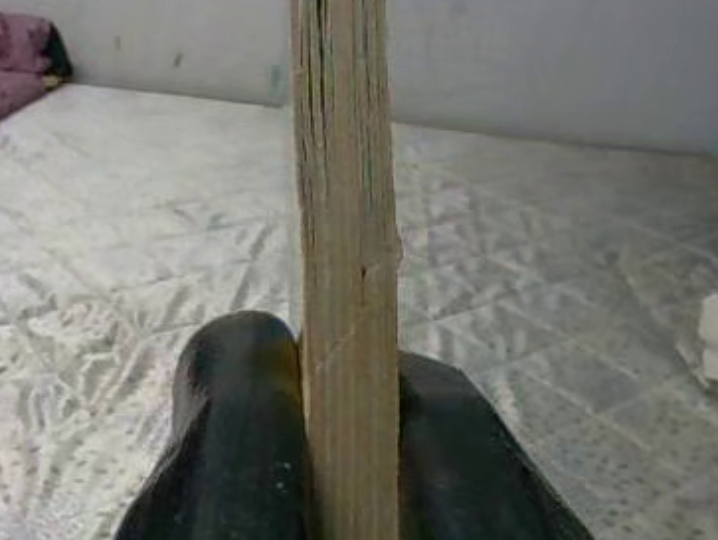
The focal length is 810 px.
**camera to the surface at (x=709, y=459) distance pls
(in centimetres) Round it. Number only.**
72

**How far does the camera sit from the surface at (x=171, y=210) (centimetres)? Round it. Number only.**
104

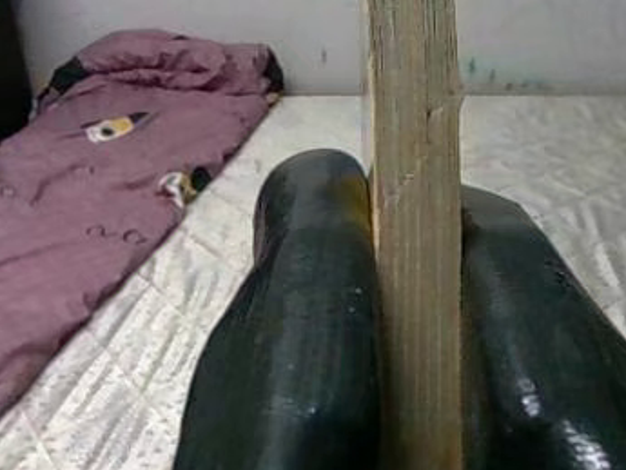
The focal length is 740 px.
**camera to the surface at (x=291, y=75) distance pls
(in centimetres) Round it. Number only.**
156

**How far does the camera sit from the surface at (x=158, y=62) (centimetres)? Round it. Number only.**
151

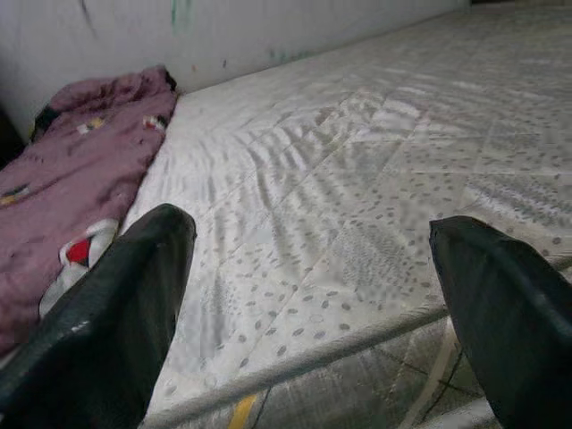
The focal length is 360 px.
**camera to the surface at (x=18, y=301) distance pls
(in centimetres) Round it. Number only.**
35

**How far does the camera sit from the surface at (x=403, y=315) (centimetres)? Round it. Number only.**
25

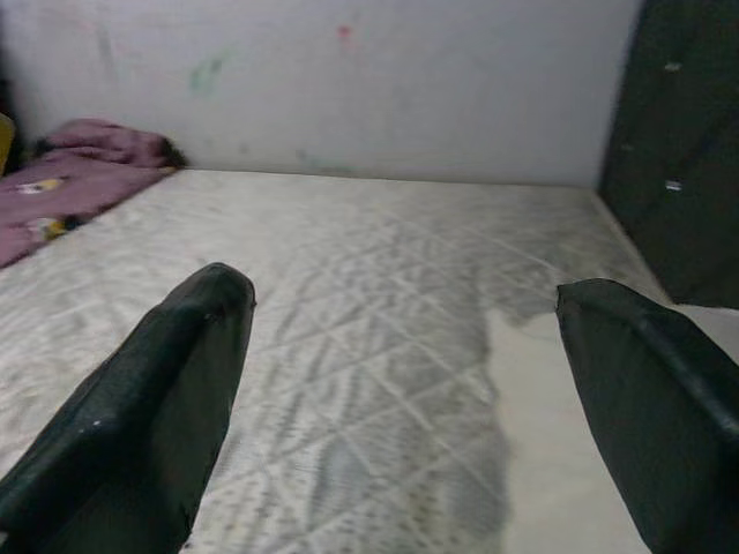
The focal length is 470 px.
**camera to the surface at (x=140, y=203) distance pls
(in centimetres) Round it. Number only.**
128

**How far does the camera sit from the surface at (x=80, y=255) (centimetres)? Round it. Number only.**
102

